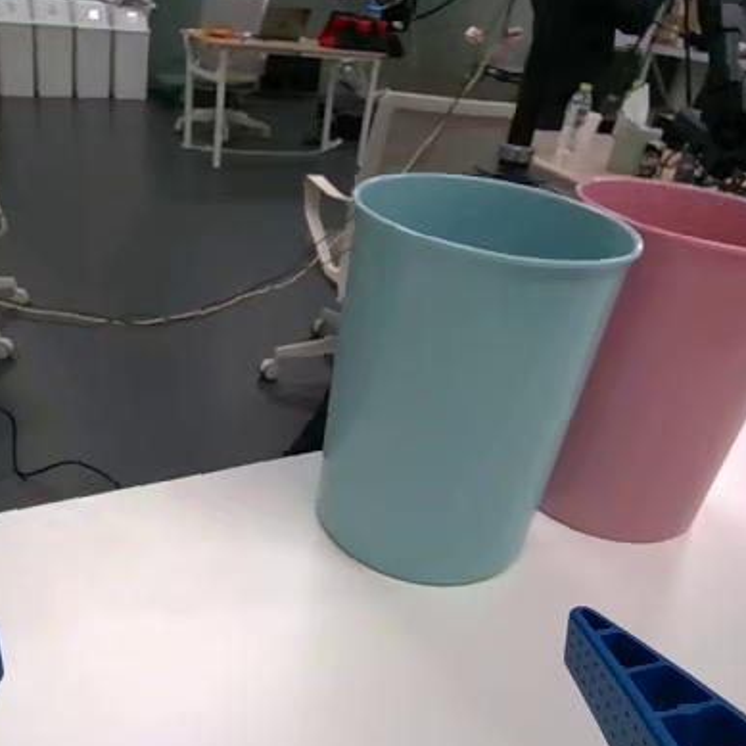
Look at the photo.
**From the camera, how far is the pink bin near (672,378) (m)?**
Looks like 0.472 m.

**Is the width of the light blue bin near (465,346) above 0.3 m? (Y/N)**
N

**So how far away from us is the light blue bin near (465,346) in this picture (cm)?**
I'd say 39.2 cm.

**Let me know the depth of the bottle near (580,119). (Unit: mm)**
About 2375 mm.

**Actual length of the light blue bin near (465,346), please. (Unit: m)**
Looks like 0.264 m.

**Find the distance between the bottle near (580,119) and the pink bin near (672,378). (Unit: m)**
About 2.228 m.

